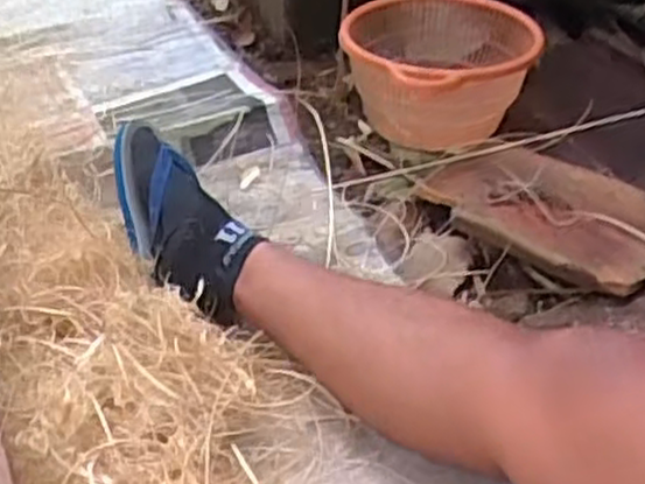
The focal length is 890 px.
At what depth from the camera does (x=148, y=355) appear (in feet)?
2.467

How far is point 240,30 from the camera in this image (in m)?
1.390

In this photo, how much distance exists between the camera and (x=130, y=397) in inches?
28.60

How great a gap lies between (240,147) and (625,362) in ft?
2.115

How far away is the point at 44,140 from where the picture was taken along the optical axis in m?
1.143

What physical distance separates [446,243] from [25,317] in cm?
47.2

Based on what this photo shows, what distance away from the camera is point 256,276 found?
852mm

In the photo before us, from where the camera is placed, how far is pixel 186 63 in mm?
1285

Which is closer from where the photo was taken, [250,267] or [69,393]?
[69,393]

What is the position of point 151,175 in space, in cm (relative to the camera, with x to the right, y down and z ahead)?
(-18.9, -7.3, 96.2)

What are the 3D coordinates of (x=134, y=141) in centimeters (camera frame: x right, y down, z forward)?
(-20.9, -11.1, 97.1)

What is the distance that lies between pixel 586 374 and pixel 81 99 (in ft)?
2.817

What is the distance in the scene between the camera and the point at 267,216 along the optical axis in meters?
1.076

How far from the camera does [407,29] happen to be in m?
1.243

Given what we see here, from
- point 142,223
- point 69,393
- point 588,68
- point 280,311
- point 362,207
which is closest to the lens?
point 69,393

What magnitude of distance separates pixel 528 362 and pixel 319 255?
16.54 inches

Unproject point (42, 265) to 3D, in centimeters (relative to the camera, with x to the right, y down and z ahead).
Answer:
(-26.1, 2.2, 81.0)

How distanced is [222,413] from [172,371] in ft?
0.184

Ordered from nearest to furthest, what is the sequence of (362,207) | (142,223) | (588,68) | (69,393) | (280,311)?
(69,393) → (280,311) → (142,223) → (362,207) → (588,68)

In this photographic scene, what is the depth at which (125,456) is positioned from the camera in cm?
67.7

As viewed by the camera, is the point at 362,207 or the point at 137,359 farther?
the point at 362,207

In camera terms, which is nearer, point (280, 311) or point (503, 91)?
point (280, 311)

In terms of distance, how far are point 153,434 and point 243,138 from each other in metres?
0.507
